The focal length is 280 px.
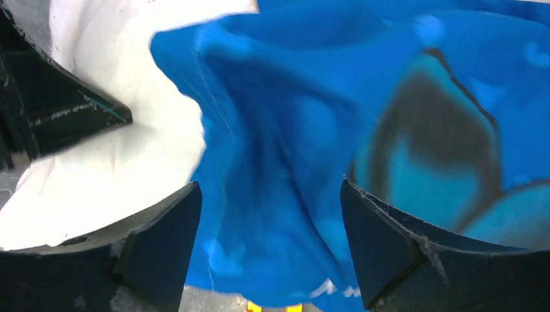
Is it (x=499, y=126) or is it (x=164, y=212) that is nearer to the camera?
(x=164, y=212)

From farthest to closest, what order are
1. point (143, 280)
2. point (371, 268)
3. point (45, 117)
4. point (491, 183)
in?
point (491, 183)
point (45, 117)
point (371, 268)
point (143, 280)

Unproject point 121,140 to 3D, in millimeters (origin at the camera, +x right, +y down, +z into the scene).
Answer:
(-125, -14, 230)

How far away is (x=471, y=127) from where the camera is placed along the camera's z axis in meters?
0.217

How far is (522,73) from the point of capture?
0.717 feet

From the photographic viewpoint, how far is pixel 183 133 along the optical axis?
22.5 cm

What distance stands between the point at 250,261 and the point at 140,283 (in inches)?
5.18

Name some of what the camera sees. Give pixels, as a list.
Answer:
- pillow (130, 169)
- blue pillowcase (291, 130)

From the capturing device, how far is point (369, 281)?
0.106 m

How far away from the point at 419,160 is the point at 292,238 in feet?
0.369

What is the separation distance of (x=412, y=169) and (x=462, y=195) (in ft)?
0.155

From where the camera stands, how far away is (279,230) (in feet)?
0.676

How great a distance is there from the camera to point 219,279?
0.673 ft

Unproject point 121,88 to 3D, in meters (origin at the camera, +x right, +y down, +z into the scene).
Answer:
(-0.126, -0.056, 0.230)

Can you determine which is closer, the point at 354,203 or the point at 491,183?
the point at 354,203

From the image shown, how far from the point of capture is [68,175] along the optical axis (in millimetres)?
220

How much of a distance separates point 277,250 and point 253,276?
1.04 inches

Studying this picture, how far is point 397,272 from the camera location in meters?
0.082
